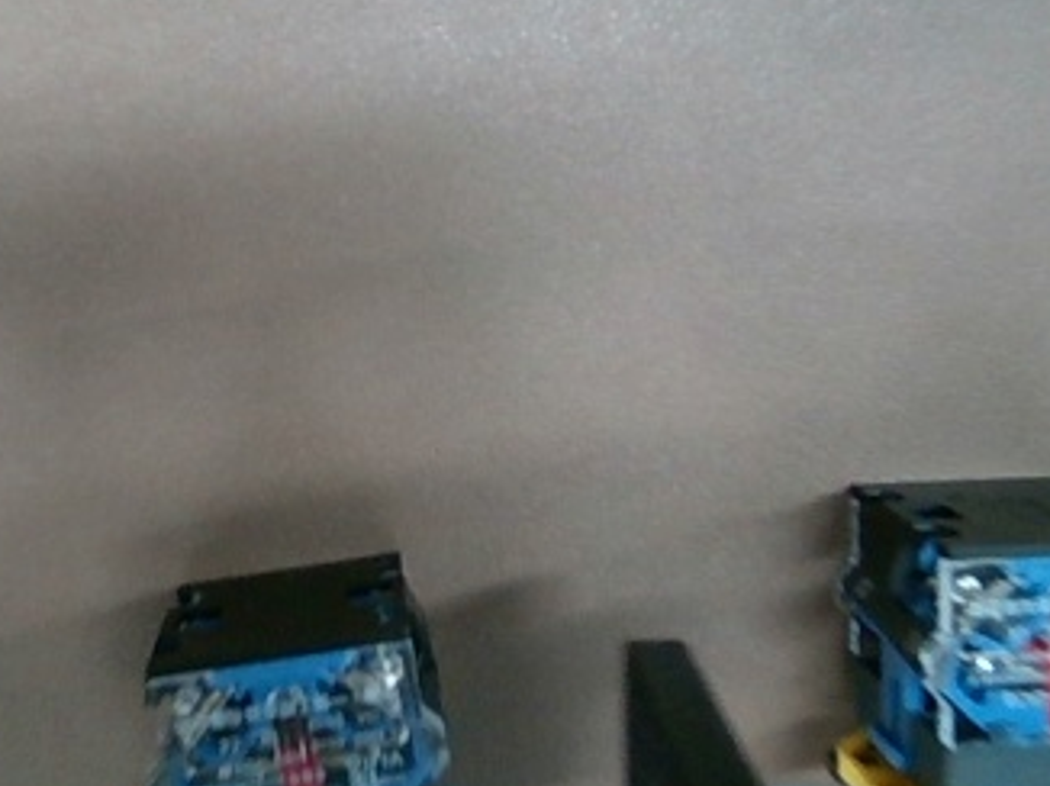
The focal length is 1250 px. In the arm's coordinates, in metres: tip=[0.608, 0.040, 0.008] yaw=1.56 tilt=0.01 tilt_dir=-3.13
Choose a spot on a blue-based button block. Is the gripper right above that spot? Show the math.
Blue-based button block: at (304, 748)
Where the gripper would land: (289, 674)
Gap right in the image ≈ 0.003 m
Gap up in the image ≈ -0.001 m
Image right, in the arm's axes = (cos(yaw), sin(yaw)) = (cos(1.56), sin(1.56)) = (0.011, 1.000)
Image up, in the arm's axes = (-sin(yaw), cos(yaw)) = (-1.000, 0.011)
Move = gap right · image right + gap up · image up = 0.003 · (0.011, 1.000) + (-0.001) · (-1.000, 0.011) = (0.001, 0.003) m
Target = tip + move = (0.608, 0.040) + (0.001, 0.003) = (0.609, 0.043) m
Distance to move = √(0.001² + 0.003²) = 0.003 m
Lined up (within 0.02 m)? 0.003 < 0.02, so yes
